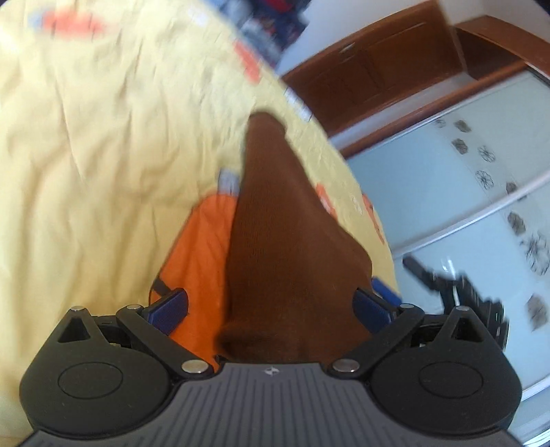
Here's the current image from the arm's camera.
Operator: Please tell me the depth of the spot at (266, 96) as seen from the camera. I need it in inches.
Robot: 17.1
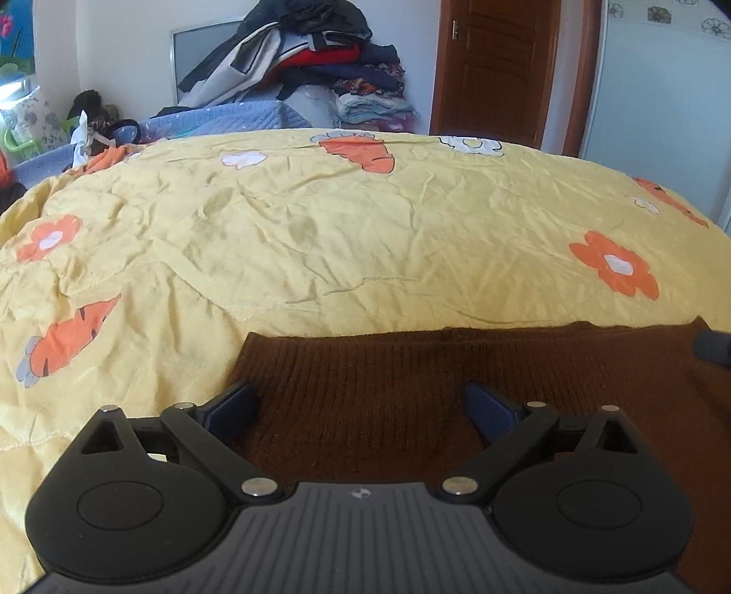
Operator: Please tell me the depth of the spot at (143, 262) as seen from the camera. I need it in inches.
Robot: 8.4
